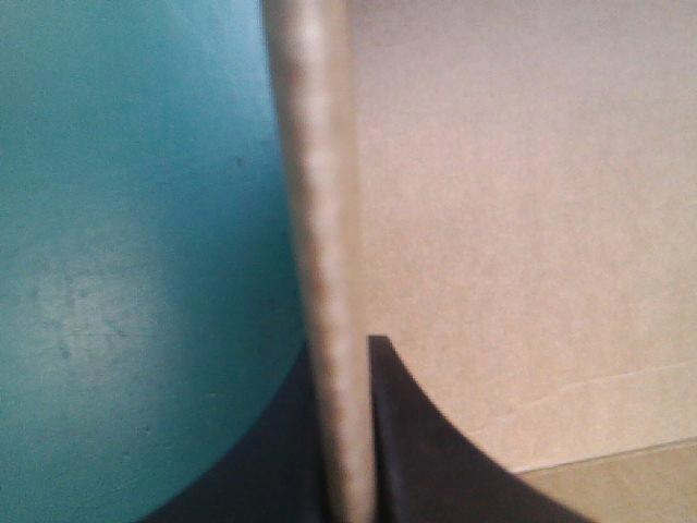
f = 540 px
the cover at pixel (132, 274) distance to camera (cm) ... 21
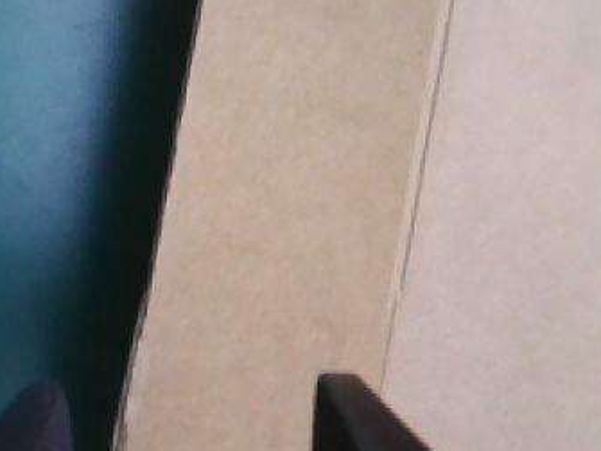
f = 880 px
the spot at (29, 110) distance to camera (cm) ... 21
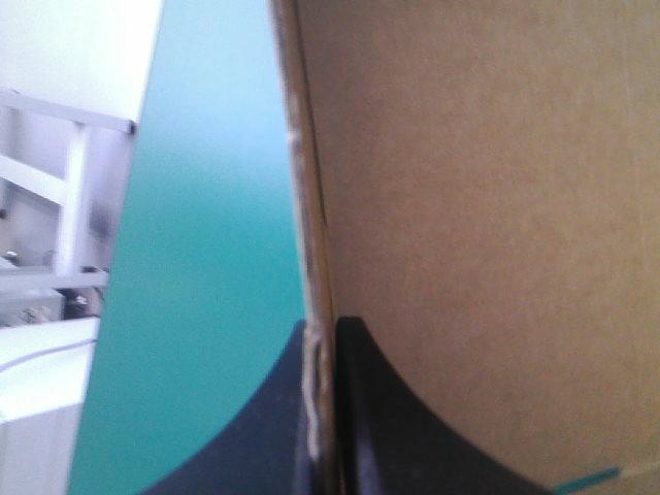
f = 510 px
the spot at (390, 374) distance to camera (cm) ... 9
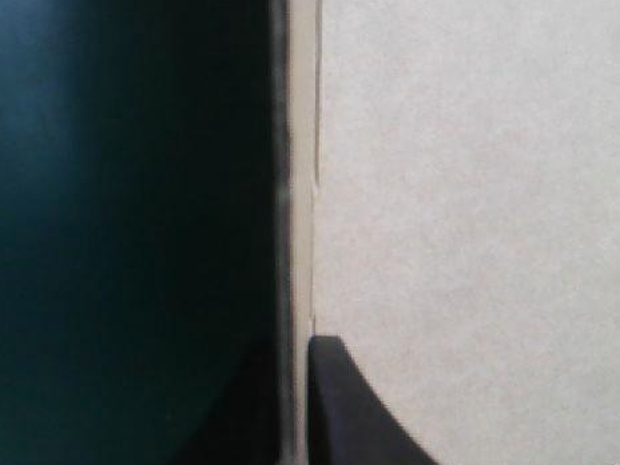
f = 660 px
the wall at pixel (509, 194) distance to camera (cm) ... 19
